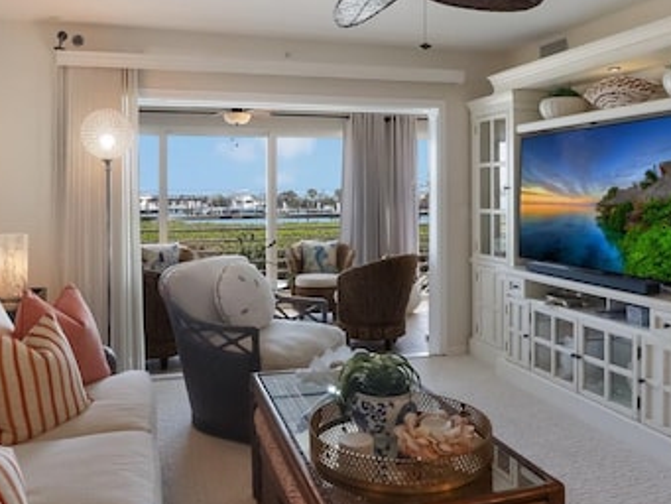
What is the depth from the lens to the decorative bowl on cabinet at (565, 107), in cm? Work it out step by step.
Opposite edges: (539, 111), (586, 101)
Real span across the view ≈ 31.4 cm
Apparent span = √((586 − 539)² + (111 − 101)²) = 48 px
Focal length ≈ 620 px
Depth = focal length × real span / apparent span = 620 × 31.4 / 48 = 405.6 cm
